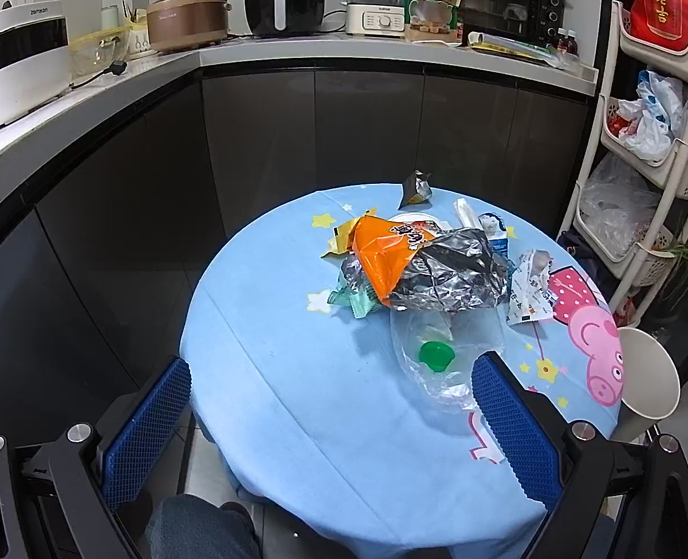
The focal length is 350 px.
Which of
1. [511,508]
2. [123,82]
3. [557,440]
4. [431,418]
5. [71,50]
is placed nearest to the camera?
[557,440]

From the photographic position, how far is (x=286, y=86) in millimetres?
843

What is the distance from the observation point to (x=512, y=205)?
1.137 metres

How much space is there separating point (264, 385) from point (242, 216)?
89.1cm

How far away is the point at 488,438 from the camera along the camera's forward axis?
0.926 feet

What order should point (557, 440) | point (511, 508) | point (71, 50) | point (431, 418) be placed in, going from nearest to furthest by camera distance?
point (557, 440)
point (511, 508)
point (431, 418)
point (71, 50)

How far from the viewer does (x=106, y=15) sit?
809 mm

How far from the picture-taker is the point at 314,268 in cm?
45.7

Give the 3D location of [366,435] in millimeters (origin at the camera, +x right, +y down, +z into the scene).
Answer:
(20, 138, 289)

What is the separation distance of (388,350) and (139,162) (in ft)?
1.803

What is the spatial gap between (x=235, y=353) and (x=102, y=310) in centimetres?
28.2

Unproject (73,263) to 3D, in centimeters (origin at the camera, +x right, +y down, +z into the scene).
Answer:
(-36.9, -1.7, 37.6)

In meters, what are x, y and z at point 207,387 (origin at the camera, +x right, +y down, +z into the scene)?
(-0.134, 0.108, 0.317)

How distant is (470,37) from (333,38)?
1.544 ft

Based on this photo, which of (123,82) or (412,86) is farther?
(412,86)

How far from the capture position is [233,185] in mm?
1040

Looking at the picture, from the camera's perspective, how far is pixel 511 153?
1003 mm

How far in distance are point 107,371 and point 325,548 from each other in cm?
61.5

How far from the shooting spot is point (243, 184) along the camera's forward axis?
104.1cm

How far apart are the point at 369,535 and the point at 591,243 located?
38.86 inches

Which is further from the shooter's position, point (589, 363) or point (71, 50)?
point (71, 50)

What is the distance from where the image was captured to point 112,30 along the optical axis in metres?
0.728

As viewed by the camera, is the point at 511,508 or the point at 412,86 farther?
the point at 412,86
